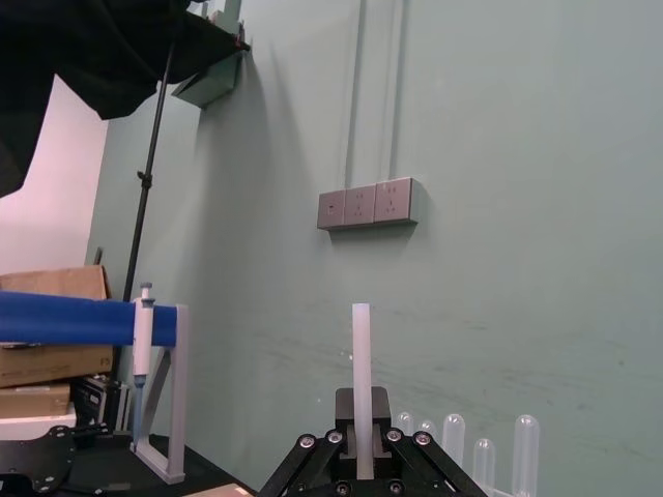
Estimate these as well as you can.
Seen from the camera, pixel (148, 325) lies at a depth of 25 inches.
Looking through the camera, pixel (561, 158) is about 26 inches away.
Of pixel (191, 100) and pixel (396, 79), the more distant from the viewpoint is pixel (191, 100).
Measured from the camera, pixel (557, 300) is 25 inches away.
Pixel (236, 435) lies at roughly 45 inches from the camera.
